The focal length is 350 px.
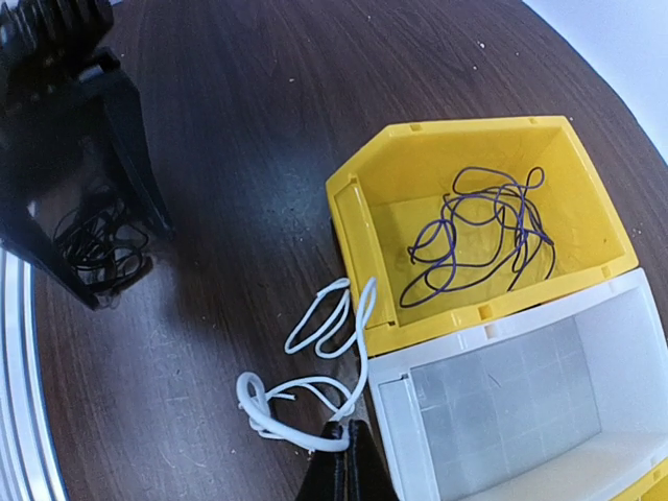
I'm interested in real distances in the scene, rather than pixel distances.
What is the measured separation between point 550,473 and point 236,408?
0.21 metres

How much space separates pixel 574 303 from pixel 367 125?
0.22 metres

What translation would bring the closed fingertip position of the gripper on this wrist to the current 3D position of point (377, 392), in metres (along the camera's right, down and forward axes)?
(0.019, 0.025, 0.092)

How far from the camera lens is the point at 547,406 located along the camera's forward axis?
0.21 meters

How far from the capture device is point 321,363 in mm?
221

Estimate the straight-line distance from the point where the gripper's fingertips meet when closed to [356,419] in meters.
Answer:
0.13

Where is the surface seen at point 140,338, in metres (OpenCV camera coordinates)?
(-0.143, 0.065, 0.222)

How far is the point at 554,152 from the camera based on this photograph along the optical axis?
0.22 metres

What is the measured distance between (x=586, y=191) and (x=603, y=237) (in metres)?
0.03

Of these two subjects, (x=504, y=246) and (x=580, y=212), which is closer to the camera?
(x=580, y=212)

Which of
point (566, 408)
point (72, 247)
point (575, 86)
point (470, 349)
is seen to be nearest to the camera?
point (470, 349)

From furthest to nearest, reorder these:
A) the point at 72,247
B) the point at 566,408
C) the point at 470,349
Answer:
the point at 72,247
the point at 566,408
the point at 470,349

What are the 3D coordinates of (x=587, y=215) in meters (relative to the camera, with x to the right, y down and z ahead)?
(0.169, -0.022, 0.200)

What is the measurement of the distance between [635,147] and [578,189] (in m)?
0.23

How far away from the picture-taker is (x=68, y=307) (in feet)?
0.75

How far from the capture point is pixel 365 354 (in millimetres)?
193

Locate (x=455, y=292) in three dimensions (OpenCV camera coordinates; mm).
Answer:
(82, 31, 238)

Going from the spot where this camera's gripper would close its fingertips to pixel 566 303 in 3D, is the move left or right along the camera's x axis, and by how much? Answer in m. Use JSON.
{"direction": "right", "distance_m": 0.118}

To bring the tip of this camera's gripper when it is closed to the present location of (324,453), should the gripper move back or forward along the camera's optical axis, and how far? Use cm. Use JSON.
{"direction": "back", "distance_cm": 1.9}

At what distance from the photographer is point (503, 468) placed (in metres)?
0.19

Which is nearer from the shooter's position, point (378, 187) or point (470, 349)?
point (470, 349)

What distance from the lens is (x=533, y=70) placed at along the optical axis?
0.34 m

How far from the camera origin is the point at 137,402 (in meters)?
0.20

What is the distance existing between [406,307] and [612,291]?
13.5 centimetres

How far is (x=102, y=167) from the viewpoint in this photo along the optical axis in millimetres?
159

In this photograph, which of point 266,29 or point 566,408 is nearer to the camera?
point 566,408

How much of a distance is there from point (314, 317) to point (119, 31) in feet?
1.59
